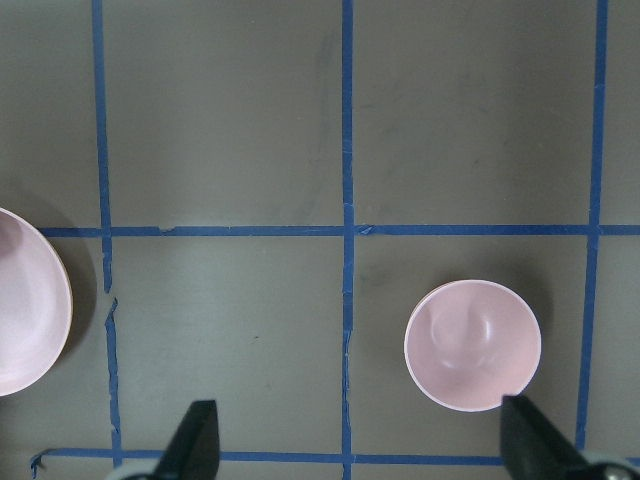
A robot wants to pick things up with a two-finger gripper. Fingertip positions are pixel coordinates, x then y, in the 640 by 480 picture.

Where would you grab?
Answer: [[476, 315], [551, 318]]

